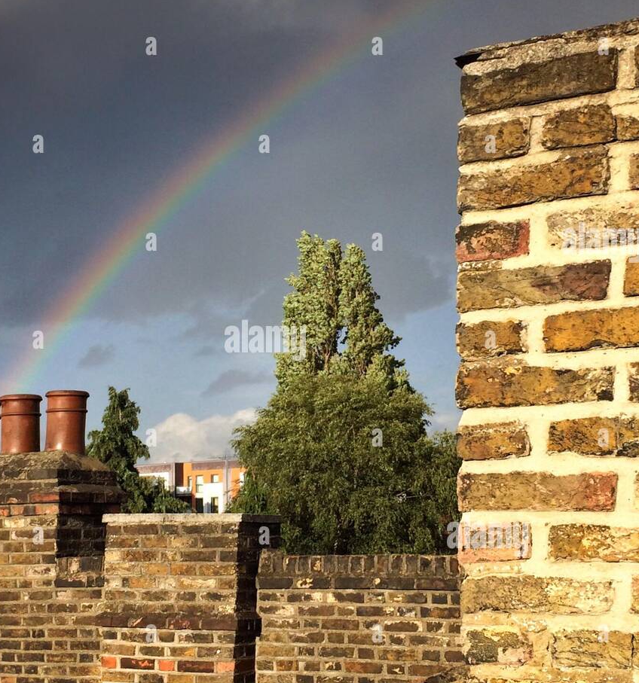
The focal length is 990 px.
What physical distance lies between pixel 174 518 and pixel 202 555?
287mm

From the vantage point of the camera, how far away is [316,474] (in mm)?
30962

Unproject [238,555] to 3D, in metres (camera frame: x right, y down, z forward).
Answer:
(-0.49, 1.29, 5.92)

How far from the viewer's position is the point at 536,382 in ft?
7.97

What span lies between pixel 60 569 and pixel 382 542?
2367cm

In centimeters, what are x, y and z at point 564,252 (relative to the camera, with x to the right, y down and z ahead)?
(59, -22, 246)

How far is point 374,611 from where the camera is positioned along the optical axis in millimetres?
5740

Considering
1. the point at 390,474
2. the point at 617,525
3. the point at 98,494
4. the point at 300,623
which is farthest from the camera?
the point at 390,474

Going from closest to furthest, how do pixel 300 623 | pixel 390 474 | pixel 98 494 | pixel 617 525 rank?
pixel 617 525
pixel 300 623
pixel 98 494
pixel 390 474

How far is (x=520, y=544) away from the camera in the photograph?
2.39m

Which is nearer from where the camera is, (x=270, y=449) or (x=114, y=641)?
(x=114, y=641)

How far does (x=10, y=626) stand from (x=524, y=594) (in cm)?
540

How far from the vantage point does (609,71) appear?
8.19 ft

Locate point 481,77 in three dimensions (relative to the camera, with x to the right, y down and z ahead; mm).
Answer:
(420, -684, 2625)

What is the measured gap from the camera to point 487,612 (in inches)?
94.3

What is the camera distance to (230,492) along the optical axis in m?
72.4

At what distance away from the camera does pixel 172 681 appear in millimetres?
5903

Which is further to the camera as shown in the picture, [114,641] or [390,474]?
[390,474]

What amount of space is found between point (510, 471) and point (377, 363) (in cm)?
3296

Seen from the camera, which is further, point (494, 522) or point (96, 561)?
point (96, 561)

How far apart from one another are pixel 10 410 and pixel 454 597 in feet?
12.6

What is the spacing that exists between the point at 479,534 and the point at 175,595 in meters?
3.94

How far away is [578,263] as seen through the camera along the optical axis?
2.43 metres
